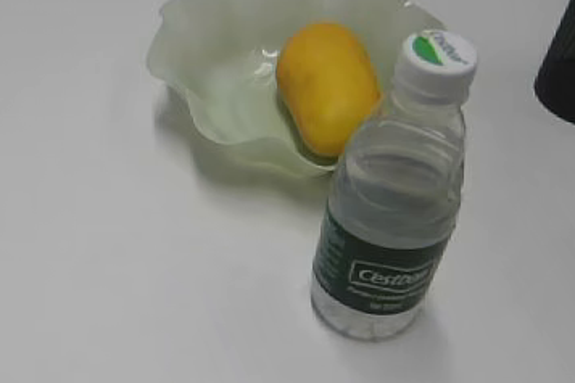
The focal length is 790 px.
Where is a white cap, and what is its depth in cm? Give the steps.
Location: (435, 68)
Opposite edges: (399, 57), (473, 76)
Size in pixels = √((473 − 399)² + (76 − 57)²) = 76 px
Real size ≈ 2.9 cm
Depth = focal length × real size ÷ size in pixels = 790 × 2.9 ÷ 76 = 30.1 cm
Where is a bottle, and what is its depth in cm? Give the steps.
Location: (395, 195)
Opposite edges: (335, 170), (459, 198)
Size in pixels = √((459 − 335)² + (198 − 170)²) = 127 px
Real size ≈ 5.7 cm
Depth = focal length × real size ÷ size in pixels = 790 × 5.7 ÷ 127 = 35.5 cm
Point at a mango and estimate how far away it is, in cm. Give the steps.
Location: (327, 84)
Opposite edges: (286, 109), (373, 69)
Size in pixels = √((373 − 286)² + (109 − 69)²) = 96 px
Real size ≈ 6.1 cm
Depth = focal length × real size ÷ size in pixels = 790 × 6.1 ÷ 96 = 50.2 cm
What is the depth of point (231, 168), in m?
0.52
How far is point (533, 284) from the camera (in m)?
0.47
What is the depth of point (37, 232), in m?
0.47
